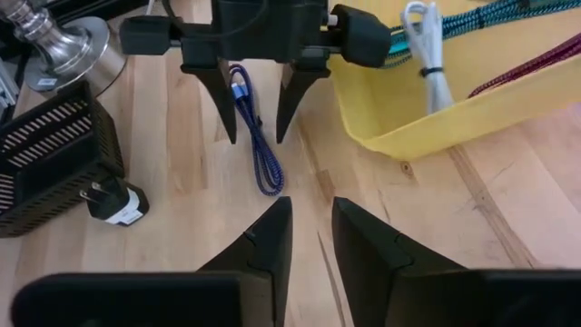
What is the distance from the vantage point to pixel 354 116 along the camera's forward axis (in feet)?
0.823

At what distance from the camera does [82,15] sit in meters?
0.430

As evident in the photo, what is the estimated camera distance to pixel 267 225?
8.0cm

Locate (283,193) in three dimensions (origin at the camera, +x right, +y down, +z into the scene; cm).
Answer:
(-0.4, 2.6, 25.4)

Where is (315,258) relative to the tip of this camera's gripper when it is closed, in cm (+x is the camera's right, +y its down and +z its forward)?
(1.0, 5.4, 11.5)

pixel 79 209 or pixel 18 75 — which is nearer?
pixel 79 209

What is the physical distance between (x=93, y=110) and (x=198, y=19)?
0.594ft

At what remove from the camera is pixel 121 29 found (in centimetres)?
18.0

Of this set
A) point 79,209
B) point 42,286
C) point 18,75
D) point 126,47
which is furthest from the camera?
point 18,75

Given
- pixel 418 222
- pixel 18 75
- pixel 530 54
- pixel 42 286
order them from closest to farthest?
pixel 42 286, pixel 418 222, pixel 530 54, pixel 18 75

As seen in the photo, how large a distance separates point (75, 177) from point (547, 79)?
0.344 m

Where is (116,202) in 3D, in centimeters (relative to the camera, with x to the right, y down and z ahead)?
(-14.7, 3.4, 25.1)

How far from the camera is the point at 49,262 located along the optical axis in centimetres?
27.9

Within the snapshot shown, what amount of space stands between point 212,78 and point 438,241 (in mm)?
200

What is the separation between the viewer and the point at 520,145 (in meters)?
0.224

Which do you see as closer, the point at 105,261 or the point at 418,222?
the point at 418,222

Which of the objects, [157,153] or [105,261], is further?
[157,153]

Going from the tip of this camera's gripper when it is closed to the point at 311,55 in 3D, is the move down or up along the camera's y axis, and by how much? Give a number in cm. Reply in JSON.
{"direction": "up", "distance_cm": 9.4}

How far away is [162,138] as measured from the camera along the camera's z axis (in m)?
0.313

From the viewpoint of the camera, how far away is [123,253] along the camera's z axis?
10.44 inches

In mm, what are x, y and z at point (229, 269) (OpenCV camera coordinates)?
(-12, 21, 58)

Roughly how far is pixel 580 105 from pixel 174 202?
1.133ft

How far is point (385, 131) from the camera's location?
256 mm

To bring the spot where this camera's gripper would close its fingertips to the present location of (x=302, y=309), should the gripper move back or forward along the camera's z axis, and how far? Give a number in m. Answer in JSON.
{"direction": "forward", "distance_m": 0.102}

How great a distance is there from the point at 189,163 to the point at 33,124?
182mm

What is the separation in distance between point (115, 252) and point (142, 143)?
4.47 inches

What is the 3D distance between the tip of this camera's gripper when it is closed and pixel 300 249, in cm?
13.1
